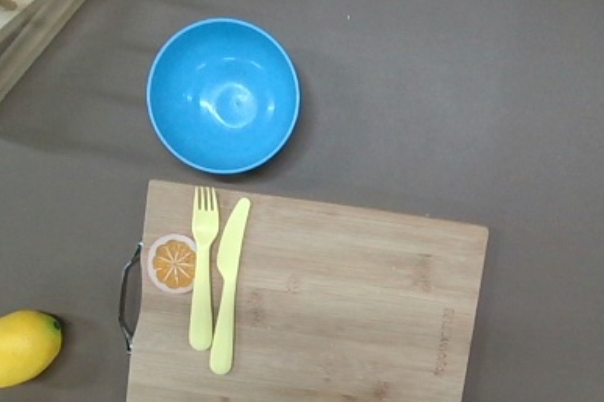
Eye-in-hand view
need width of the orange at (170, 254)
Use inches. -> 1.8
How far away from the viewer does the cutting board at (358, 299) sit? Use inches. -> 23.3
From where this photo was taken, how far away is the orange at (170, 254)? Use inches. -> 23.0
Give the 3D distance separating the orange at (170, 254) and the cutting board at (358, 299). Use inches. -> 7.3
